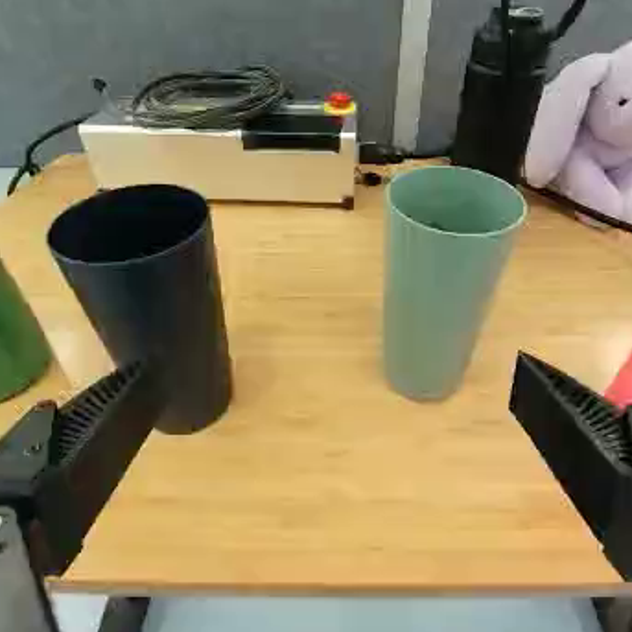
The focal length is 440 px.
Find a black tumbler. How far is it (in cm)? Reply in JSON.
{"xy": [159, 321], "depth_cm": 25.8}
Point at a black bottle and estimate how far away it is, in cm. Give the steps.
Location: (511, 48)
Edge pixels: (470, 55), (544, 83)
Size in the image = √((544 − 470)² + (83 − 55)²) = 79 px
Actual size ≈ 7.1 cm
Depth = focal length × actual size / size in the image = 440 × 7.1 / 79 = 39.5 cm
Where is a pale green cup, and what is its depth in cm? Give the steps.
Location: (454, 216)
Edge pixels: (389, 377), (468, 169)
Size in the image = √((468 − 389)² + (377 − 169)²) = 222 px
Actual size ≈ 17.3 cm
Depth = focal length × actual size / size in the image = 440 × 17.3 / 222 = 34.3 cm
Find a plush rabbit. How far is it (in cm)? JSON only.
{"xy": [621, 122], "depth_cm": 49.7}
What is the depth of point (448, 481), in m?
0.304
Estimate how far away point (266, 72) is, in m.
0.683
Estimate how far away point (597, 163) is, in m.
0.566
